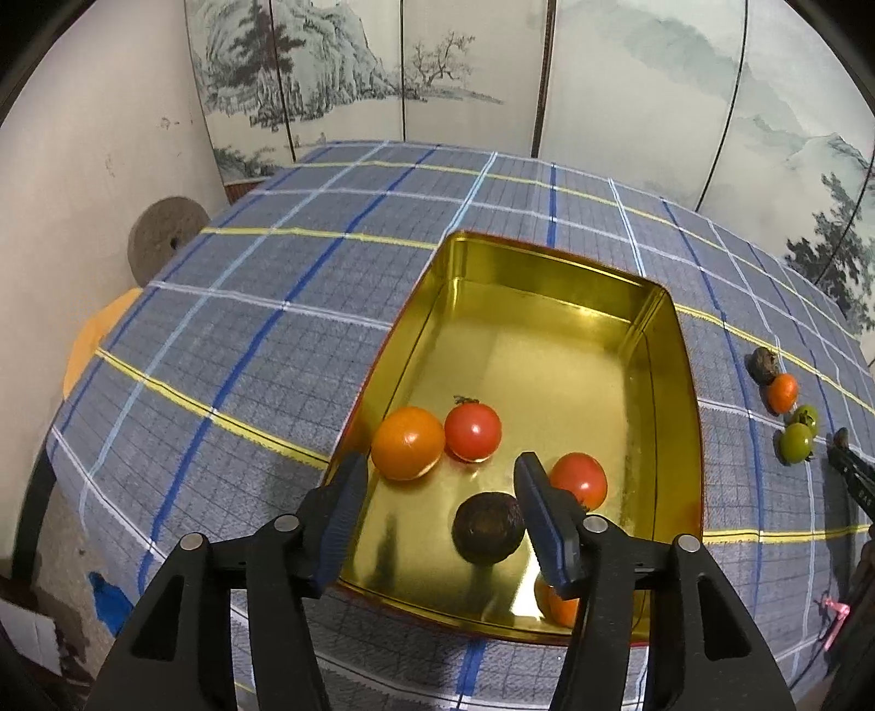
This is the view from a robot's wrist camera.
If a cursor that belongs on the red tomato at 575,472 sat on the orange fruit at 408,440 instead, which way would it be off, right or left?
Left.
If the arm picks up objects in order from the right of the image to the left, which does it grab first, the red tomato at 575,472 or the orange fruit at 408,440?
The red tomato.
